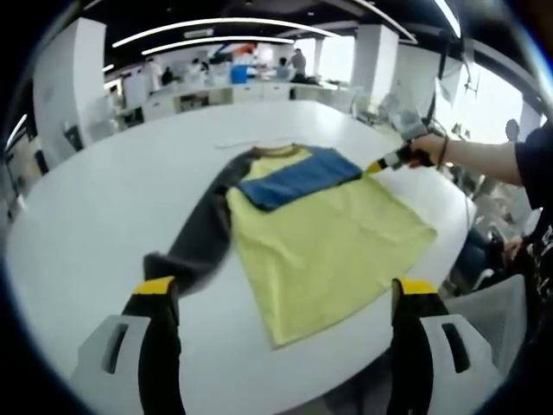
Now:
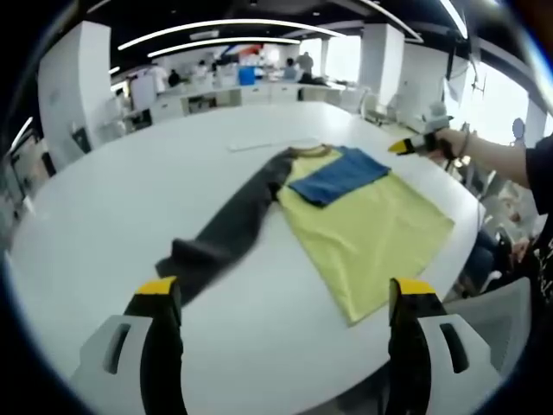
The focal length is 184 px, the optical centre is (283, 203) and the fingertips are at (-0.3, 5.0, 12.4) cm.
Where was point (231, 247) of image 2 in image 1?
[208, 252]
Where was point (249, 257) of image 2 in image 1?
[223, 263]
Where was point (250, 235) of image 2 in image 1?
[220, 240]
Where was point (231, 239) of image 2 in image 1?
[203, 245]
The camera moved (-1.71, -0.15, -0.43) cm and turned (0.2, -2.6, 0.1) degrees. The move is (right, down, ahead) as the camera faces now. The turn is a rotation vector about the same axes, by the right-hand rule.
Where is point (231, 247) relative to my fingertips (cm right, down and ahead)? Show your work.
Match in image 1: (208, 252)
Lens distortion: too large to triangulate
Depth ≈ 25.7 cm
Right of the camera ≈ -7.7 cm
Down from the camera ≈ 6.4 cm
Offset = (right, down, depth) - fingertips = (-7.7, 6.4, 25.7) - (-0.3, 5.0, 12.4) = (-7.4, 1.4, 13.3) cm
Would the fingertips close on that exact spot? no
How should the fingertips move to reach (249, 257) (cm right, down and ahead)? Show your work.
Match in image 1: (223, 263)
Lens distortion: too large to triangulate
Depth ≈ 25.5 cm
Right of the camera ≈ -4.9 cm
Down from the camera ≈ 7.7 cm
Offset = (right, down, depth) - fingertips = (-4.9, 7.7, 25.5) - (-0.3, 5.0, 12.4) = (-4.6, 2.7, 13.1) cm
Would the fingertips close on that exact spot? no
